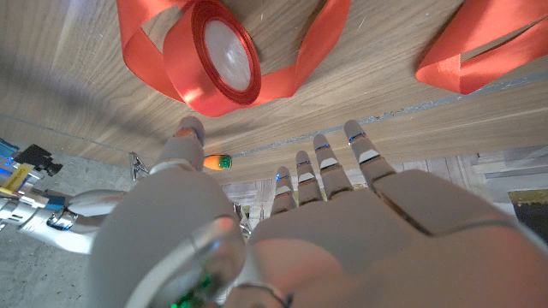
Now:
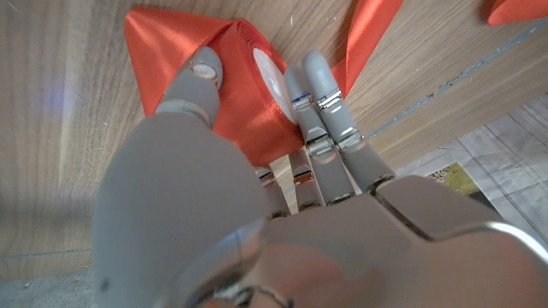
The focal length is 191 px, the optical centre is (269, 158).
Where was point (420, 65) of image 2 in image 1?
[367, 90]
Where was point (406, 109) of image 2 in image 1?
[356, 121]
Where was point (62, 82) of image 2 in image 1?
out of view
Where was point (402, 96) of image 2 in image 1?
[352, 108]
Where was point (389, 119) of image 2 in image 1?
[341, 123]
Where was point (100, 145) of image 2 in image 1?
[93, 50]
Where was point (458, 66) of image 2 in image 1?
[399, 102]
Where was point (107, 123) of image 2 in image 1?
[102, 36]
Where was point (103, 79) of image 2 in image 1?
[105, 1]
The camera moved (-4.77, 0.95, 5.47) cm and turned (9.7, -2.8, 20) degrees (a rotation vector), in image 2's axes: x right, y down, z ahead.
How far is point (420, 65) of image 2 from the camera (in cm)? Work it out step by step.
Match in image 1: (367, 90)
Lens distortion: small, but non-square pixels can throw off triangulation
Depth by eye ≈ 19.9 cm
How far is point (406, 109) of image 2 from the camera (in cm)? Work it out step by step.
Match in image 1: (356, 121)
Lens distortion: small
Without the rotation = (356, 121) rotated by (-9.7, 2.8, -20) degrees = (352, 124)
Parallax in x = 352 − 406 = -54 px
Pixels from centre = 352 − 269 = 83 px
Depth = (focal length × move right − pixels from centre × move ahead) ÷ parallax = (191 × (-4.77) − 83 × 5.47) ÷ (-54) = (-911.07 − 454.01) ÷ (-54) = -1365.08 ÷ (-54) = 25.3 cm
